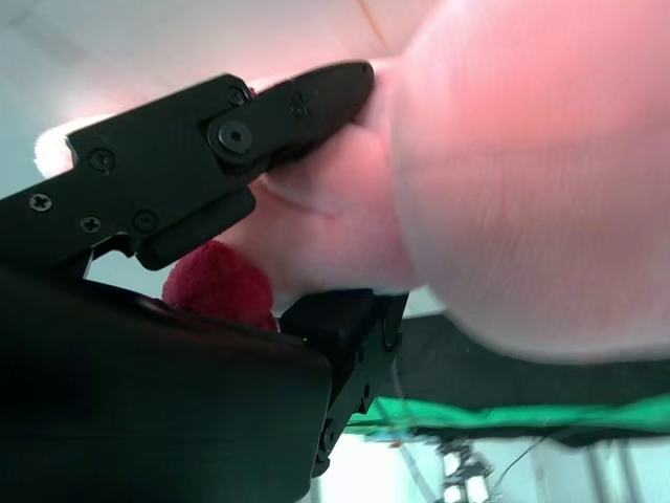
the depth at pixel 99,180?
approximately 64 millimetres
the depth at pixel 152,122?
approximately 68 millimetres
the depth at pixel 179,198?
approximately 71 millimetres
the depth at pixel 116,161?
approximately 65 millimetres
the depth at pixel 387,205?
approximately 99 millimetres
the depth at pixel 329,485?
approximately 1366 millimetres
